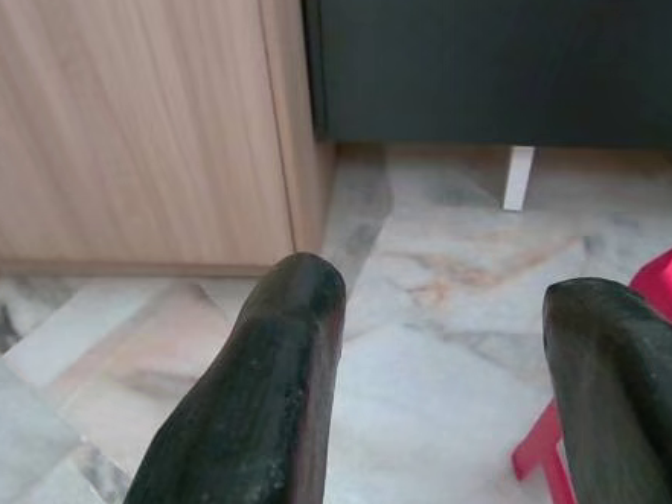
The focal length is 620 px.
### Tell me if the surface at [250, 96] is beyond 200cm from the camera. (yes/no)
no

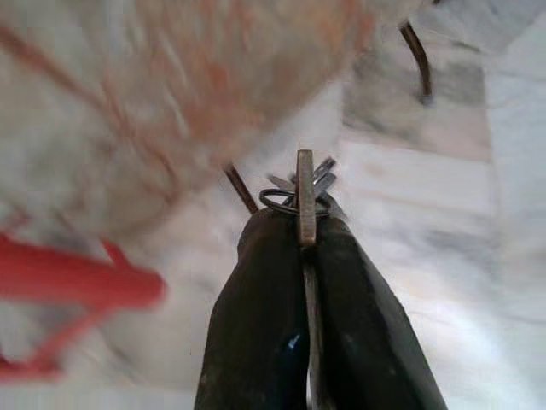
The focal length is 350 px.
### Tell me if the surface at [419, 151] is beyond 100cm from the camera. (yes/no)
no

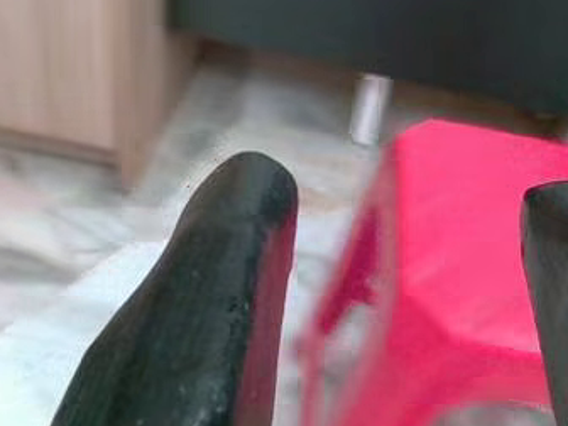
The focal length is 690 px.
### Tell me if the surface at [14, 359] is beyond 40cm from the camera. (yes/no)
yes

